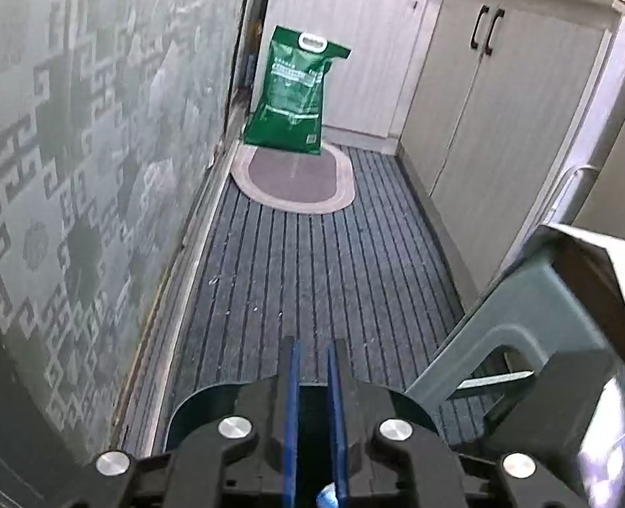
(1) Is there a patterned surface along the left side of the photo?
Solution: Yes, the surface on the left has a pattern on it.
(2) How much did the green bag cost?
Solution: Can't tell from the photo.
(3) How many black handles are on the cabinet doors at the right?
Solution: There are two black handles.
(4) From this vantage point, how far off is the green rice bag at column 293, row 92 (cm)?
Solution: The depth is 125.8 centimeters.
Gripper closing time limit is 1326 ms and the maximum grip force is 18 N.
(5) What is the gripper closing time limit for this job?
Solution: The gripper closing time limit is 1326 ms.
